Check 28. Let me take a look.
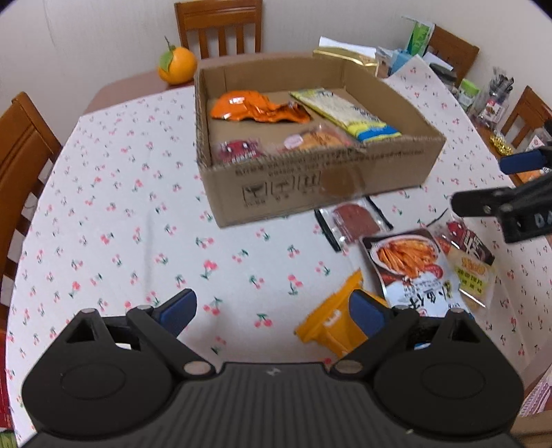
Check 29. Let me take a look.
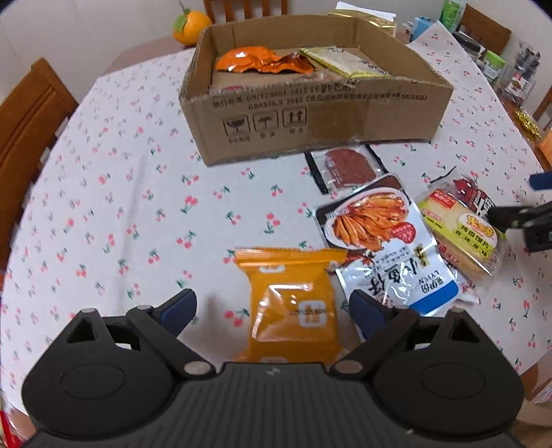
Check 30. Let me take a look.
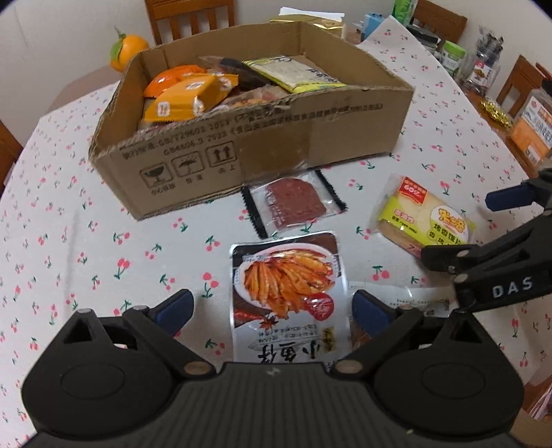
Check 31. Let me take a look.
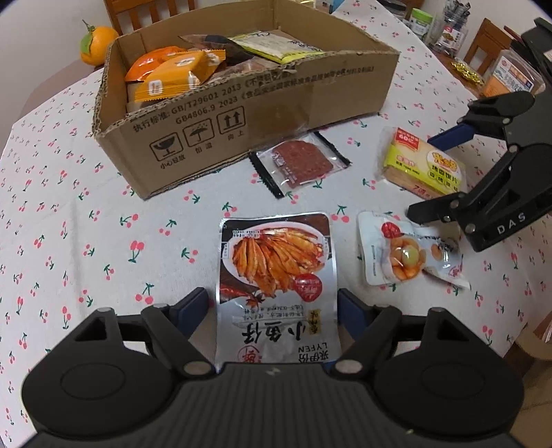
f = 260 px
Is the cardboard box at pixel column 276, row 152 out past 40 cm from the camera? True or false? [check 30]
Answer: False
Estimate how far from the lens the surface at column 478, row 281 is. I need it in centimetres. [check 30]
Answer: Depth: 8.7 cm.
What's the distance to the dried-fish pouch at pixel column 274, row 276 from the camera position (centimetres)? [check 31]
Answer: 15.3 cm.
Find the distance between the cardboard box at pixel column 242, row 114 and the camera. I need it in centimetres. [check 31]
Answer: Estimated at 16.6 cm.
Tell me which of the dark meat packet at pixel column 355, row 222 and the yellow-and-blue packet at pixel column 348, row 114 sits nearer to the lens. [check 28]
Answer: The dark meat packet is closest.
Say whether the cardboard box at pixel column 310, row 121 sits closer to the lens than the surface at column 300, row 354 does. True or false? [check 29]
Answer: False
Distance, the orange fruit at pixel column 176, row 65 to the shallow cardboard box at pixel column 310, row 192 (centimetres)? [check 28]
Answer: They're about 38.6 cm apart.
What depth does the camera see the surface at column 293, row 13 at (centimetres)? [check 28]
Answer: I'd say 90.8 cm.
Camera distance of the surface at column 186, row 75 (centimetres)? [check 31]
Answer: Looks like 18.9 cm.
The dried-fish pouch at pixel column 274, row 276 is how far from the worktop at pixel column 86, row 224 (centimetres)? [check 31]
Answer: Close to 16.8 cm.
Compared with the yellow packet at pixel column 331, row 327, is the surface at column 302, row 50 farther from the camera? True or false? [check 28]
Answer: True
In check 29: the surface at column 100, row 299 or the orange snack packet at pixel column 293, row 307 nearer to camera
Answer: The orange snack packet at pixel column 293, row 307 is the nearer one.
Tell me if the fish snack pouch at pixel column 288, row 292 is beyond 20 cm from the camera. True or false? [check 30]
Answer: False
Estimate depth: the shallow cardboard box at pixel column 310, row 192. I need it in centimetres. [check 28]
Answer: 23.6 cm.
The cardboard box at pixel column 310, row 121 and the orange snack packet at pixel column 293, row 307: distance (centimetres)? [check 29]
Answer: 15.3 cm or so.
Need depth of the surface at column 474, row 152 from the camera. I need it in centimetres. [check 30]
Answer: About 24.9 cm.
